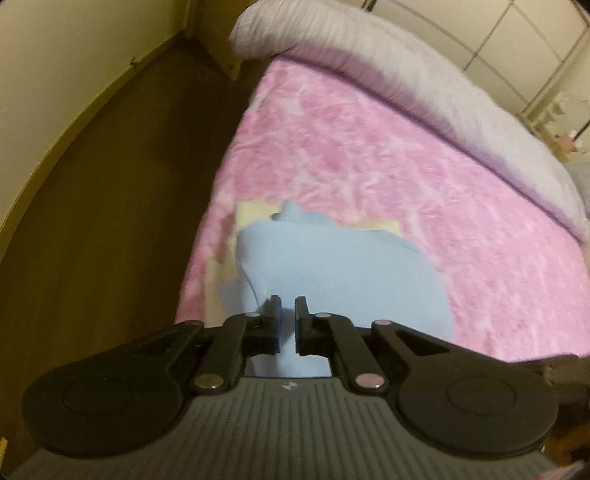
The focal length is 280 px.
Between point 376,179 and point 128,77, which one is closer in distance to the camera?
point 376,179

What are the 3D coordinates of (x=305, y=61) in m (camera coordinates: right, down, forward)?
(0.036, -0.426, 0.579)

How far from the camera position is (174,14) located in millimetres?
1223

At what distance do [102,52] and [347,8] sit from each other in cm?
103.6

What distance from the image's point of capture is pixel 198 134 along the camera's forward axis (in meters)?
1.120

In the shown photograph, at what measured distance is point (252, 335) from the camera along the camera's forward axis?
97 mm

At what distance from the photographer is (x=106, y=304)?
0.706 m

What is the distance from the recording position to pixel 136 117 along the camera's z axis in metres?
1.070

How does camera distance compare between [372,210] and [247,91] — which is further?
[247,91]

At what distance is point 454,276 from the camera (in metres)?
0.409

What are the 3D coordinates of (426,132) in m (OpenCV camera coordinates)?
(0.368, -0.280, 0.647)

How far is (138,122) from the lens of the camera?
1.060 m

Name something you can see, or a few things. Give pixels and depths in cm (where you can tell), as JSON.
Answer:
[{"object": "pink floral blanket", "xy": [368, 155], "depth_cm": 47.6}, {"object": "cream garment", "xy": [250, 213]}, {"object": "grey pillow roll", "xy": [387, 65], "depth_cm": 55.7}, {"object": "folded light blue garment", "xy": [343, 273], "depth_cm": 20.4}]

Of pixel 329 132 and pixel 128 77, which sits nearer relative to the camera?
pixel 329 132

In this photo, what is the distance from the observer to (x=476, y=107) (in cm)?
69.2

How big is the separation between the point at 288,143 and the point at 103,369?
15.43 inches

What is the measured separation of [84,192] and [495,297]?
51.52 inches

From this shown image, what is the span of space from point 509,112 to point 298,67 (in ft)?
7.440
